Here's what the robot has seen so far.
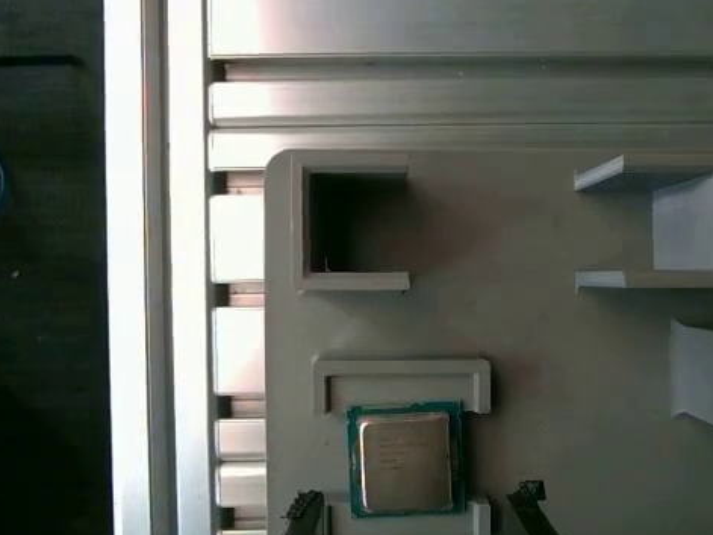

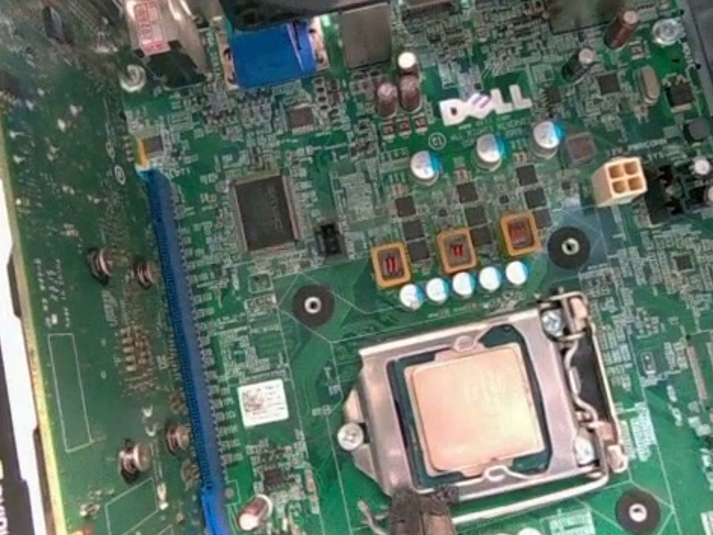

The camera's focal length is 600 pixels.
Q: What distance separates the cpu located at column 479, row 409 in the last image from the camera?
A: Depth: 160 mm.
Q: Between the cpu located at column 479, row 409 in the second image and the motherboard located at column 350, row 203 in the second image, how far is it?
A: Roughly 68 mm in a straight line.
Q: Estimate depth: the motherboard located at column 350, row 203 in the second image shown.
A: About 174 mm from the camera.
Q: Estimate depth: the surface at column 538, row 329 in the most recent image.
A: The surface at column 538, row 329 in the most recent image sits about 163 mm away.
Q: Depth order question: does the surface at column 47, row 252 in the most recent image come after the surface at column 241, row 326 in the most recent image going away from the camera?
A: no
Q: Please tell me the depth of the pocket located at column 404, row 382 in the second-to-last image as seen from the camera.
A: Approximately 199 mm.
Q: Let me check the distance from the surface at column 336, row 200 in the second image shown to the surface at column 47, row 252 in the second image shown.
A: Just about 83 mm.
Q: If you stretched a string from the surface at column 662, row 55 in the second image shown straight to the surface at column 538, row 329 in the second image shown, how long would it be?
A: Looks like 90 mm.
